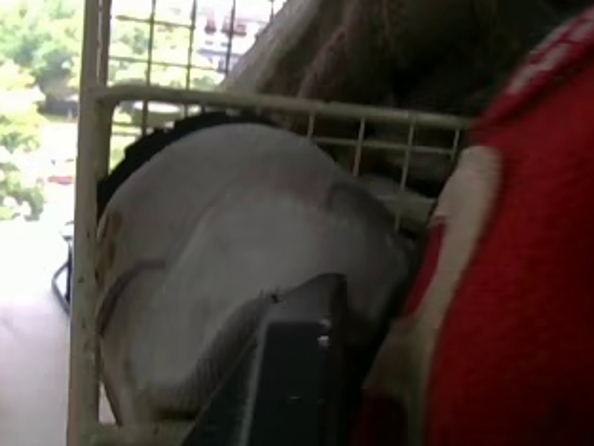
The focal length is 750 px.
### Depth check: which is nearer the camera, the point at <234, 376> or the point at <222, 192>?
point at <234, 376>

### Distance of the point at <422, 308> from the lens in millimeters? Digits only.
78

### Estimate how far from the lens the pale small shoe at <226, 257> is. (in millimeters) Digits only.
112

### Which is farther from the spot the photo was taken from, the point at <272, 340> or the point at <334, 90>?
point at <334, 90>

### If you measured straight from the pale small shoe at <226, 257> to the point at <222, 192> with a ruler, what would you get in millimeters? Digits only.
16

